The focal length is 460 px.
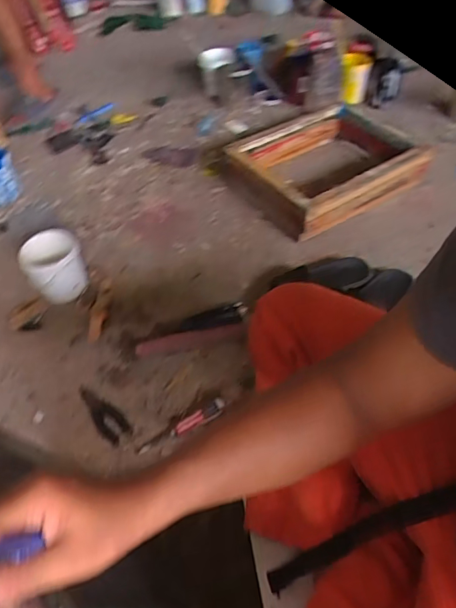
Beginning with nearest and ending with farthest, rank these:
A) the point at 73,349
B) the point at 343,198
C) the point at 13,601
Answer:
the point at 13,601
the point at 73,349
the point at 343,198

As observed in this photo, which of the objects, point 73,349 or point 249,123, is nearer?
point 73,349

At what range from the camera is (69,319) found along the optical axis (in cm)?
101.3

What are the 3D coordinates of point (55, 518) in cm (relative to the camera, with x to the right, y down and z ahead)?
(-12.3, 15.2, 32.6)

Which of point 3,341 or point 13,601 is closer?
point 13,601

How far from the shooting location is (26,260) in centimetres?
101.1

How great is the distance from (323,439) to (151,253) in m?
0.80

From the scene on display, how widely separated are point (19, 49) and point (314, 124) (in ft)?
3.78

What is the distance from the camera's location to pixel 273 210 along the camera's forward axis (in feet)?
3.84

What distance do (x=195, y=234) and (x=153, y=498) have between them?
2.861 ft

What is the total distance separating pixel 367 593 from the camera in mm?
511

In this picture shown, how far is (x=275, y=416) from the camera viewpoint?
0.42 metres

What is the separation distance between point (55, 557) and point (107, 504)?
1.87 inches

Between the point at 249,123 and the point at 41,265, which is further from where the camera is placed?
the point at 249,123

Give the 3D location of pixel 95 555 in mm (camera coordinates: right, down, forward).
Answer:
(-96, 183, 335)

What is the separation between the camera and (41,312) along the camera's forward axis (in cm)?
101.9

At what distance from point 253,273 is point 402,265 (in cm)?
33.8

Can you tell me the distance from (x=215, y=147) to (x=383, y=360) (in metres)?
1.12

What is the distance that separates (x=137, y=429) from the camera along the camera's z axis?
2.788 ft

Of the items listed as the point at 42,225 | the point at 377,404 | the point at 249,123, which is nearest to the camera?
the point at 377,404

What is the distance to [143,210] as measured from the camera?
121.8 cm

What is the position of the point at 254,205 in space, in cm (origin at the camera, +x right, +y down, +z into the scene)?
(6.8, -25.4, 119.0)

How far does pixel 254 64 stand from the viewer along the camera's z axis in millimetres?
1412
